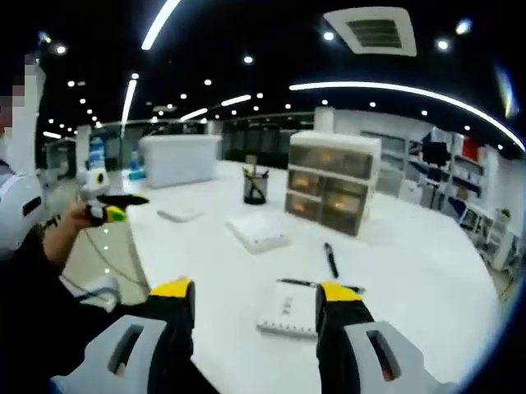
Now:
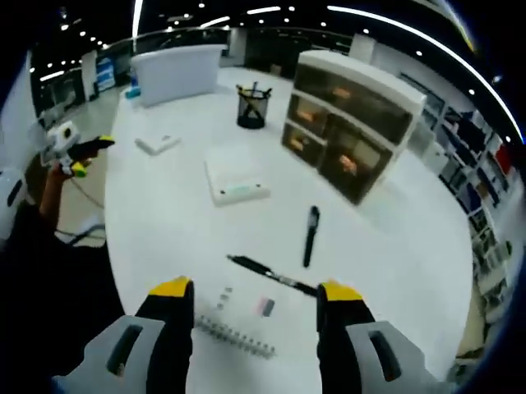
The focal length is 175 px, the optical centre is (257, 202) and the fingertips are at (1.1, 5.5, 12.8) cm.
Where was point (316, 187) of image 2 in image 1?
[323, 232]
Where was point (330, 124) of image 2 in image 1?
[321, 184]
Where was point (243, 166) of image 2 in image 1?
[264, 225]
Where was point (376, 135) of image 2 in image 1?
[353, 179]
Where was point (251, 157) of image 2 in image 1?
[267, 219]
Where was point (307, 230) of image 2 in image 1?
[327, 257]
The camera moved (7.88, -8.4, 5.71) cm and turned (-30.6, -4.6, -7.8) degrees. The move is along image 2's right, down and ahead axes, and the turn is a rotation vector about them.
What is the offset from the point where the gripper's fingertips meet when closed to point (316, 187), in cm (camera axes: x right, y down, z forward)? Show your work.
In image 1: (323, 232)
Lens distortion: too large to triangulate
Depth by eye ~ 31.7 cm
Right of the camera ~ 11.2 cm
Down from the camera ~ -2.9 cm
Offset = (right, down, depth) - fingertips = (11.2, -2.9, 31.7) - (1.1, 5.5, 12.8) = (10.1, -8.4, 18.9) cm
If I closed now, would that point be between the fingertips? no
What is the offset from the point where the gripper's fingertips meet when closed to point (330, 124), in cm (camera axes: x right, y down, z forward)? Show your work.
In image 1: (321, 184)
Lens distortion: too large to triangulate
Depth by eye ~ 26.0 cm
Right of the camera ~ 12.5 cm
Down from the camera ~ -13.5 cm
Offset = (right, down, depth) - fingertips = (12.5, -13.5, 26.0) - (1.1, 5.5, 12.8) = (11.4, -19.0, 13.2) cm
If I closed now, would that point be between the fingertips? no
